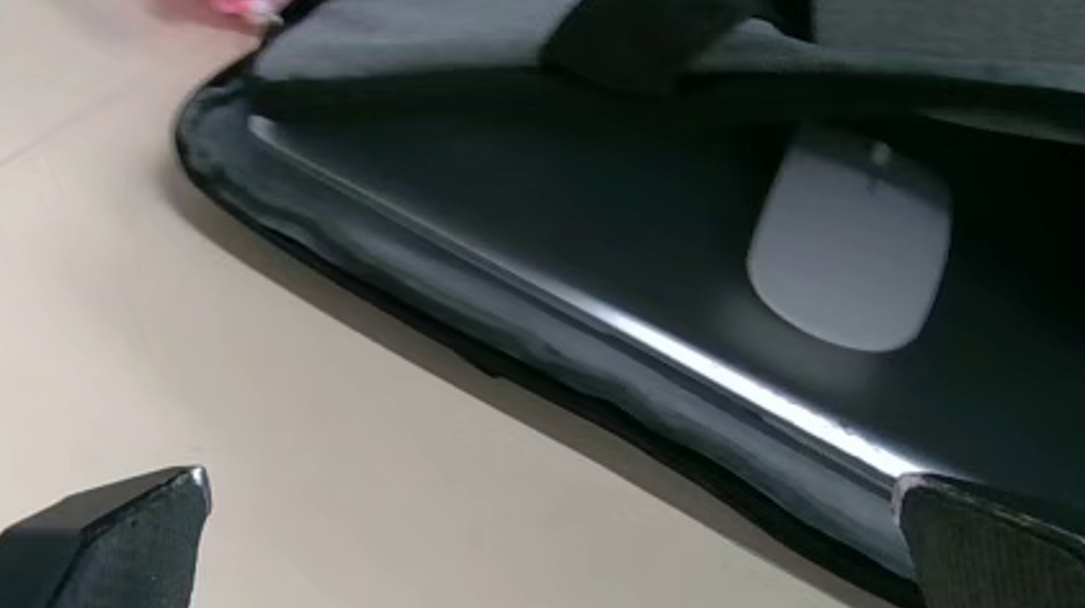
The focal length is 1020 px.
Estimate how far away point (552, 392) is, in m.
0.27
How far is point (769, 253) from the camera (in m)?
0.29
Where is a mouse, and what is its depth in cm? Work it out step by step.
Position in the image: (851, 243)
Opposite edges: (763, 211), (944, 271)
Size in pixels = √((944 - 763)² + (271 - 211)²) = 191 px
Actual size ≈ 5.5 cm
Depth = focal length · actual size / size in pixels = 1020 · 5.5 / 191 = 29.4 cm
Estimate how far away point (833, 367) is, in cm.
26.5
